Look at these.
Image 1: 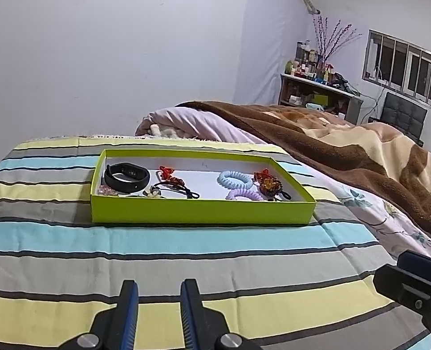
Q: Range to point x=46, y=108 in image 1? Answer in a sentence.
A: Seen from the camera, point x=46, y=108 in image 1 lies at a depth of 110.9 cm.
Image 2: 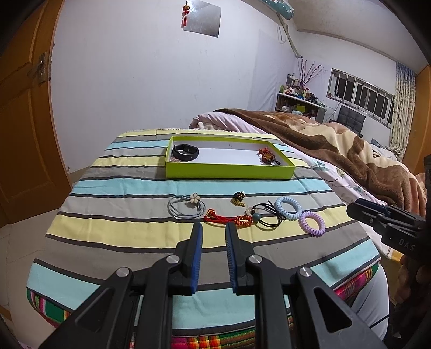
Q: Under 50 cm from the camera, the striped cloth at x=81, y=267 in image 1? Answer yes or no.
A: Yes
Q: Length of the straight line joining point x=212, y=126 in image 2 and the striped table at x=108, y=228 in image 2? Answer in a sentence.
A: Measured in 3D, the distance from point x=212, y=126 in image 2 to the striped table at x=108, y=228 in image 2 is 72.0 cm.
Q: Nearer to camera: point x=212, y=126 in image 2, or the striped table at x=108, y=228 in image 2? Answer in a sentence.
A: Measured from the camera, the closer of point x=212, y=126 in image 2 and the striped table at x=108, y=228 in image 2 is the striped table at x=108, y=228 in image 2.
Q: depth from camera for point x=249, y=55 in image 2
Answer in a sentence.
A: Point x=249, y=55 in image 2 has a depth from the camera of 145.1 cm.
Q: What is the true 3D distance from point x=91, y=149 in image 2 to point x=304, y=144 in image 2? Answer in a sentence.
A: In the real scene, point x=91, y=149 in image 2 and point x=304, y=144 in image 2 are separated by 145.5 cm, point to point.
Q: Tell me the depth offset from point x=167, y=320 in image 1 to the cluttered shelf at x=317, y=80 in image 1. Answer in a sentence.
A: The extra depth of the cluttered shelf at x=317, y=80 in image 1 over point x=167, y=320 in image 1 is 225.0 cm.
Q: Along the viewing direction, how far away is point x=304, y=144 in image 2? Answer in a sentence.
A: Seen from the camera, point x=304, y=144 in image 2 lies at a depth of 73.3 cm.
